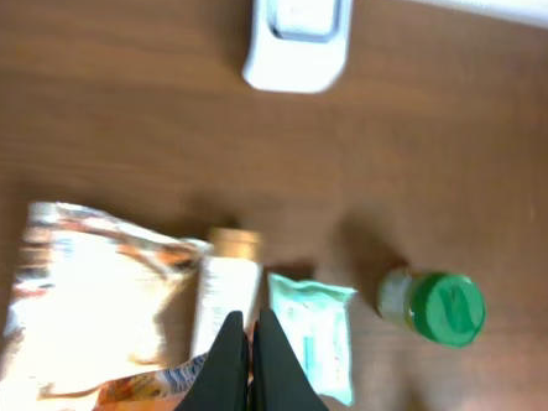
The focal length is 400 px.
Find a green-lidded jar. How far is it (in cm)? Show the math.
Position in the image: (431, 301)
Edges: (427, 337), (436, 271)
Apparent size = √((436 - 427)² + (337 - 271)²) = 67 px
True size ≈ 6.1 cm
Depth = focal length × true size / apparent size = 400 × 6.1 / 67 = 36.4 cm
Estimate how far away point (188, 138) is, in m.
0.40
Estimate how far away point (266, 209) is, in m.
0.42
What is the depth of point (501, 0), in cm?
50.8
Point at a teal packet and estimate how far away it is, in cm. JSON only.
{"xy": [307, 301], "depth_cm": 38.0}
